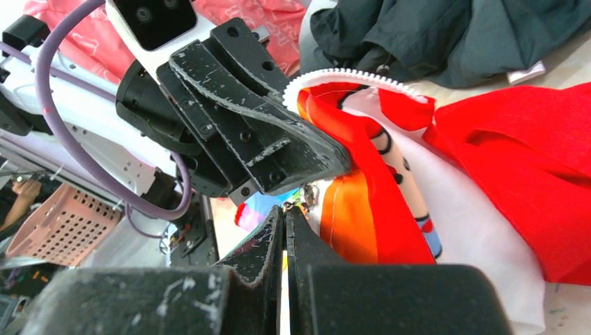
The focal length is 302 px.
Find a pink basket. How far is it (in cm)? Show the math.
Location: (58, 226)
Edges: (38, 208), (87, 255)
Size in the image = √((87 − 38)² + (255 − 208)²) = 68 px
True size ≈ 19.7 cm
Distance = focal length × true size / size in the image = 302 × 19.7 / 68 = 87.5 cm
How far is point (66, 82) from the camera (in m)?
0.294
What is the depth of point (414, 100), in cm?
15.4
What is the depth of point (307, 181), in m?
0.150
